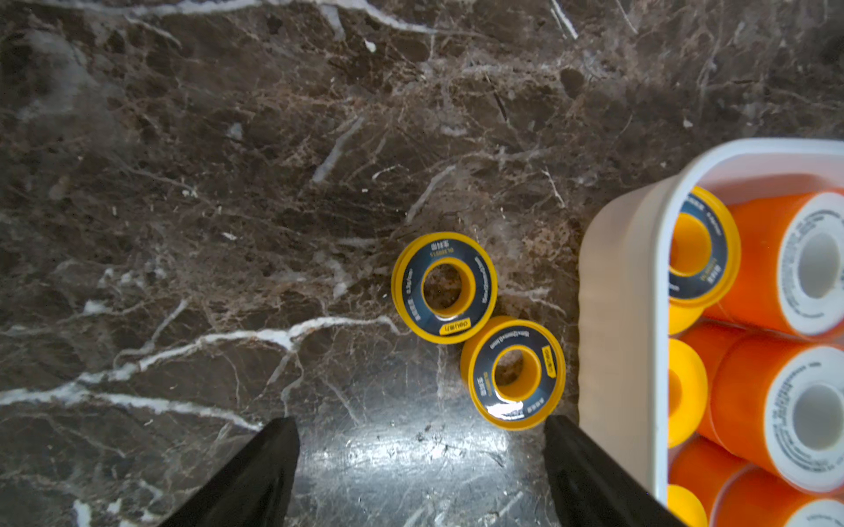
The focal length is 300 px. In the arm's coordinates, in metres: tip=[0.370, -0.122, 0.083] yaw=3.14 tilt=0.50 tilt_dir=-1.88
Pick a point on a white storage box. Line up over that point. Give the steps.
White storage box: at (751, 169)
Where the gripper would land: (398, 358)
Error right in the image ~ 0.171 m
Error up in the image ~ 0.093 m
Image right, in the arm's axes = (cos(yaw), sin(yaw)) = (cos(3.14), sin(3.14)) = (-1.000, 0.002)
Image up, in the arm's axes = (-sin(yaw), cos(yaw)) = (-0.002, -1.000)
Move = error right * image right + error up * image up = 0.171 * (-1.000, 0.002) + 0.093 * (-0.002, -1.000) = (-0.171, -0.093) m
New position = tip + move = (0.370, -0.122) + (-0.171, -0.093) = (0.199, -0.215) m
Distance to move = sqrt((-0.171)**2 + (-0.093)**2) = 0.195 m
Lined up before the move (within 0.02 m)? 0.195 >= 0.02, so no
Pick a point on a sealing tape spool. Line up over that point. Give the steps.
Sealing tape spool: at (517, 405)
Where the gripper would land: (398, 358)
Error right in the image ~ 0.064 m
Error up in the image ~ -0.023 m
Image right, in the arm's axes = (cos(yaw), sin(yaw)) = (cos(3.14), sin(3.14)) = (-1.000, 0.002)
Image up, in the arm's axes = (-sin(yaw), cos(yaw)) = (-0.002, -1.000)
Move = error right * image right + error up * image up = 0.064 * (-1.000, 0.002) + (-0.023) * (-0.002, -1.000) = (-0.064, 0.023) m
New position = tip + move = (0.370, -0.122) + (-0.064, 0.023) = (0.306, -0.099) m
Distance to move = sqrt((-0.064)**2 + 0.023**2) = 0.068 m
Lined up before the move (within 0.02 m)? 0.068 >= 0.02, so no
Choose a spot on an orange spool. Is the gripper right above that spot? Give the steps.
Orange spool: at (757, 502)
Where the gripper would land: (398, 358)
Error right in the image ~ 0.193 m
Error up in the image ~ -0.073 m
Image right, in the arm's axes = (cos(yaw), sin(yaw)) = (cos(3.14), sin(3.14)) = (-1.000, 0.002)
Image up, in the arm's axes = (-sin(yaw), cos(yaw)) = (-0.002, -1.000)
Move = error right * image right + error up * image up = 0.193 * (-1.000, 0.002) + (-0.073) * (-0.002, -1.000) = (-0.193, 0.073) m
New position = tip + move = (0.370, -0.122) + (-0.193, 0.073) = (0.177, -0.049) m
Distance to move = sqrt((-0.193)**2 + 0.073**2) = 0.206 m
Lined up (within 0.02 m)? 0.206 >= 0.02, so no
